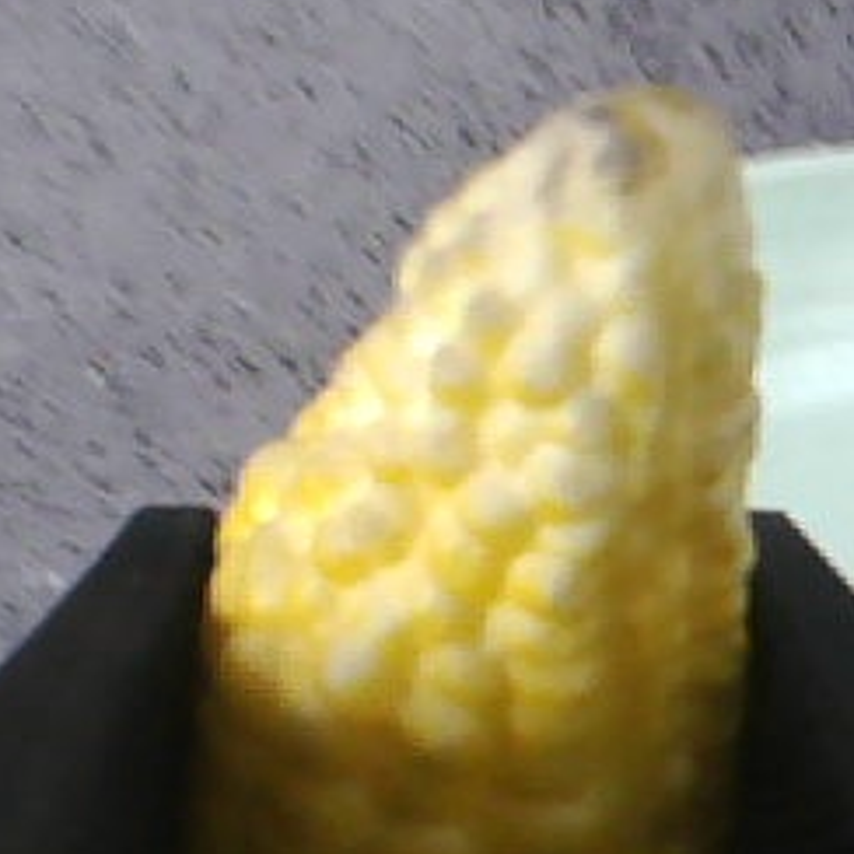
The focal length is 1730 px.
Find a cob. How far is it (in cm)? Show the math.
Pixel: (481, 607)
Opposite edges: (216, 577), (742, 622)
Apparent size = sqrt((742 - 216)^2 + (622 - 577)^2) = 528 px
Actual size ≈ 3.1 cm
Distance from the camera = focal length * actual size / apparent size = 1730 * 3.1 / 528 = 10.2 cm
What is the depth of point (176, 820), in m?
0.103
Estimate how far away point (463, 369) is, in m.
0.095
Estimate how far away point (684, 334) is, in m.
0.097
